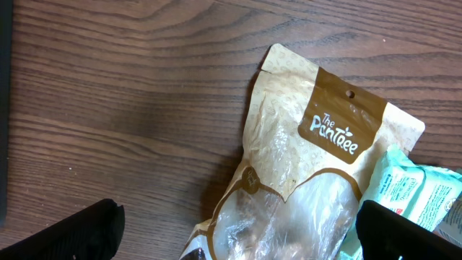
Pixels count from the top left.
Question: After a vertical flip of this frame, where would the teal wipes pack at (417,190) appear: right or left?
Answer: Right

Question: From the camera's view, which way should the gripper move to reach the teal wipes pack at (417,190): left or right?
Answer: Right

